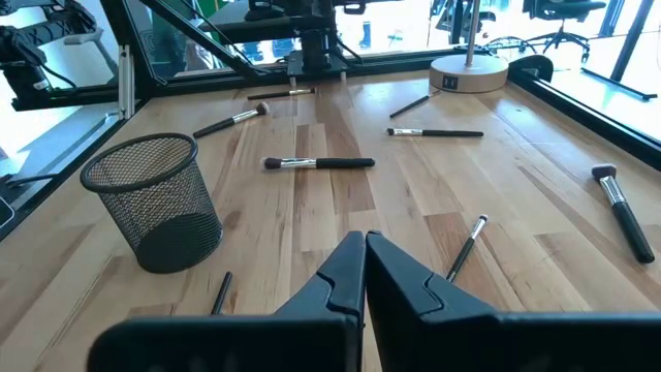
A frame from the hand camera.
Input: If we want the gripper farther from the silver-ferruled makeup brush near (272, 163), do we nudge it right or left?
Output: right
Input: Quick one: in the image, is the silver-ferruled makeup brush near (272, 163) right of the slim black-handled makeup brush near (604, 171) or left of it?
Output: left
